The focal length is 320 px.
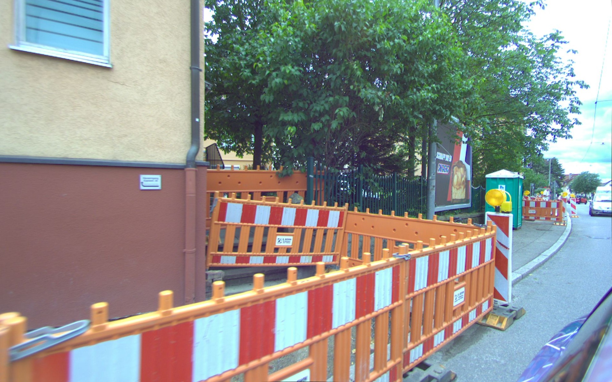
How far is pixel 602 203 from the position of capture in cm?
2150

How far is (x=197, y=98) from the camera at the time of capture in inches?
142

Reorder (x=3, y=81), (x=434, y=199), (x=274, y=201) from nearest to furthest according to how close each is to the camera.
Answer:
(x=3, y=81), (x=274, y=201), (x=434, y=199)

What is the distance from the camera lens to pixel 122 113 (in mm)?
3393

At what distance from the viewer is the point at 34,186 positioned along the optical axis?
2947mm

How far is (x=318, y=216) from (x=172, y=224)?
6.88 ft

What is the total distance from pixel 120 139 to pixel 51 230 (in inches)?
41.8

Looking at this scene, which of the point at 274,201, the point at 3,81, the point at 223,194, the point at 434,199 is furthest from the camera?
the point at 434,199

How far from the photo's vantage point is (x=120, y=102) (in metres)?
3.39

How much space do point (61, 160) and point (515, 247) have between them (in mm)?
9117

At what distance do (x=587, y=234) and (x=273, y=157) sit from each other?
12106 millimetres

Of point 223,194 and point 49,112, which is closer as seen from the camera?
point 49,112

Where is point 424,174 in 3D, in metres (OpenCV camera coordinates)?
(3.74, -0.37, 9.64)

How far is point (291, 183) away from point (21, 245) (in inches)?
136

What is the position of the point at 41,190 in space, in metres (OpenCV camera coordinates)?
(-2.45, 0.03, 2.98)

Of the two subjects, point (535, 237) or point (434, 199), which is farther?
point (535, 237)

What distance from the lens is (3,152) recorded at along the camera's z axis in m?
2.89

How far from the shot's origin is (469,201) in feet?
37.2

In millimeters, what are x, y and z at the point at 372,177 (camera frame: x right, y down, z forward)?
(1428, -187, 6399)

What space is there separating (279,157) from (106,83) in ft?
9.44

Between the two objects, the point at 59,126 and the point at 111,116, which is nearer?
the point at 59,126

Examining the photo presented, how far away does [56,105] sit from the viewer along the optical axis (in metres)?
3.11

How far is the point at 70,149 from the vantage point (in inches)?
124
